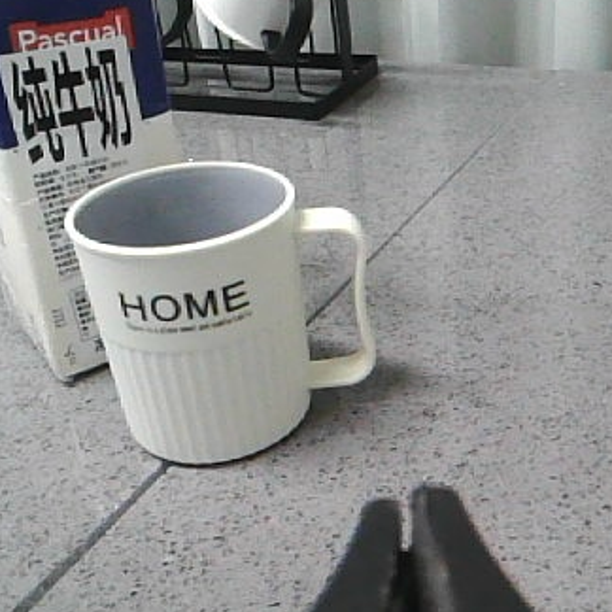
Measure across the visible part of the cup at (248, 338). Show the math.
Actual span: about 11.6 cm
Edge pixels: (193, 162), (280, 440)
Span in pixels = sqrt((280 - 193)^2 + (440 - 162)^2) = 291 px
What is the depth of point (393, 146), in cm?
65.3
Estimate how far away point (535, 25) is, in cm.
80.4
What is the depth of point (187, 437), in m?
0.354
